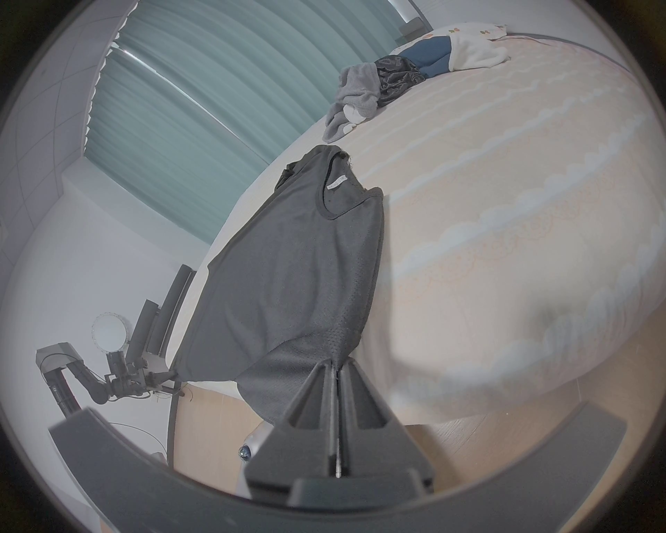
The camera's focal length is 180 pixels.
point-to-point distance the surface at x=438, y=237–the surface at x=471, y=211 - 3 cm
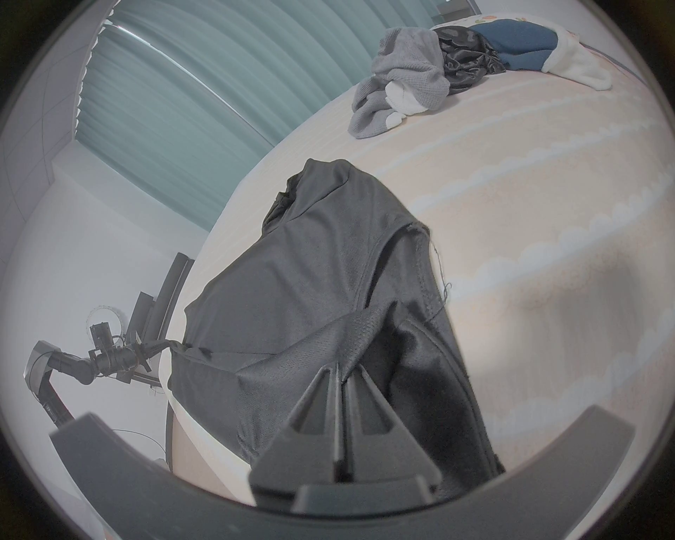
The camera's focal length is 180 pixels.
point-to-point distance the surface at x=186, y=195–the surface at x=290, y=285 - 238 cm
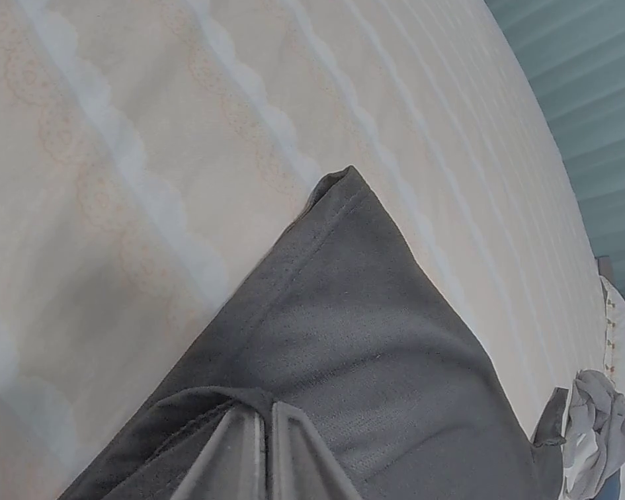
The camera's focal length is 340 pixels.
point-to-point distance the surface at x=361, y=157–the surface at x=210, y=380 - 16 cm
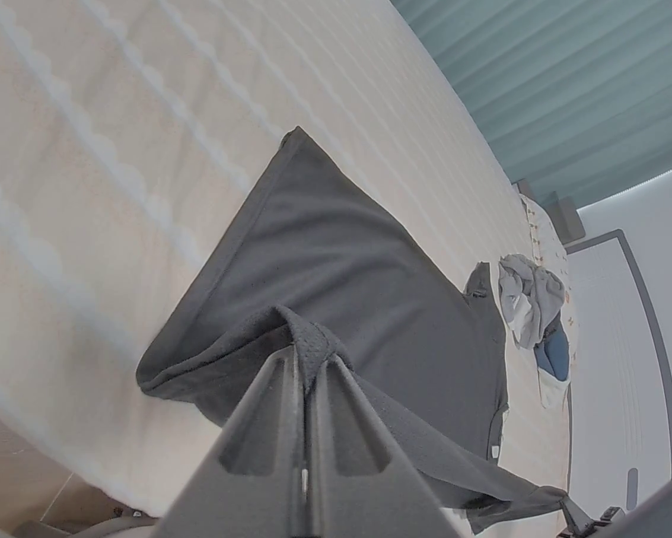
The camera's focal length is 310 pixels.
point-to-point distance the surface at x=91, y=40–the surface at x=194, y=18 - 13 cm
